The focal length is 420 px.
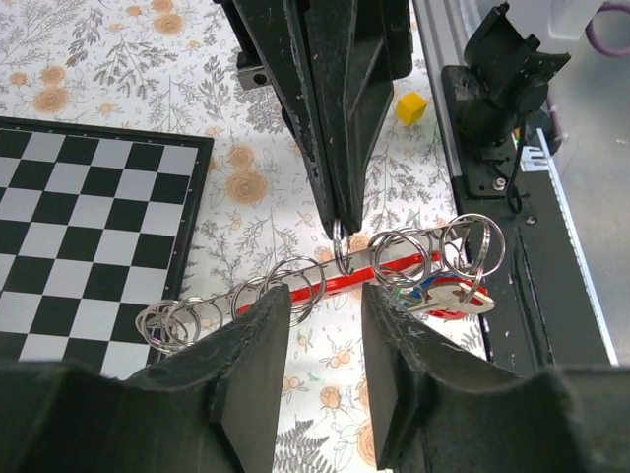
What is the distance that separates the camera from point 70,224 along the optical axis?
42.3 centimetres

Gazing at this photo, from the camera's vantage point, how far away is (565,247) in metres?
0.45

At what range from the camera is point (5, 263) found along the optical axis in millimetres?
403

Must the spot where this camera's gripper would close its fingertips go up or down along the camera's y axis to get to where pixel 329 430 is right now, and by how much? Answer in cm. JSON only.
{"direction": "down", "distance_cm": 15.1}

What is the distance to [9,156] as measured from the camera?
453 millimetres

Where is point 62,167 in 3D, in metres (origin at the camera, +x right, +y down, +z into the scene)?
(-0.265, -0.073, 0.450)

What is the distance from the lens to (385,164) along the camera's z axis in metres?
0.49

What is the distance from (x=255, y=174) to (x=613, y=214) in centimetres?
41.7

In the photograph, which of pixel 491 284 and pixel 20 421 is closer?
pixel 20 421

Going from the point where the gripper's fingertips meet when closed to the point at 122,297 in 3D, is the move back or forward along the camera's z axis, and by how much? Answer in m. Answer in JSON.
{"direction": "forward", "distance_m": 0.245}

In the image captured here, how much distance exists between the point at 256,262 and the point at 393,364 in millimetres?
365

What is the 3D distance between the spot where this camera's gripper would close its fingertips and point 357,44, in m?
0.10

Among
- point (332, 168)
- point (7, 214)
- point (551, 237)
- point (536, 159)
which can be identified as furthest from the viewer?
point (536, 159)

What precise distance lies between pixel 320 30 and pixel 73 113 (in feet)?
1.56

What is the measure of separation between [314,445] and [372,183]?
0.909 feet

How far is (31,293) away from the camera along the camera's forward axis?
1.287ft

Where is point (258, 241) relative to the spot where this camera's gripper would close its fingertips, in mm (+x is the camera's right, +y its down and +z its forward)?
(-62, -15, 297)

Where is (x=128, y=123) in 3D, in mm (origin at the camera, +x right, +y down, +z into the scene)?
(-219, -132, 503)

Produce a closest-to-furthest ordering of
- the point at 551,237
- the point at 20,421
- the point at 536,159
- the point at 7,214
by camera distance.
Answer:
the point at 20,421, the point at 7,214, the point at 551,237, the point at 536,159

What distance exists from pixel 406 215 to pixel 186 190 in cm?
23.7

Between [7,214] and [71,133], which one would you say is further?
[71,133]

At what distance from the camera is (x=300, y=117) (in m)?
0.14

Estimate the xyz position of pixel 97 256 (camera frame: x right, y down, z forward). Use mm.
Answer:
(-208, 19, 410)

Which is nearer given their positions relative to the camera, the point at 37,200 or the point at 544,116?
the point at 37,200

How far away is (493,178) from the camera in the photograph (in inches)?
19.01

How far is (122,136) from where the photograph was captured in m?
0.47

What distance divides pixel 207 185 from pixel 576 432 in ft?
1.54
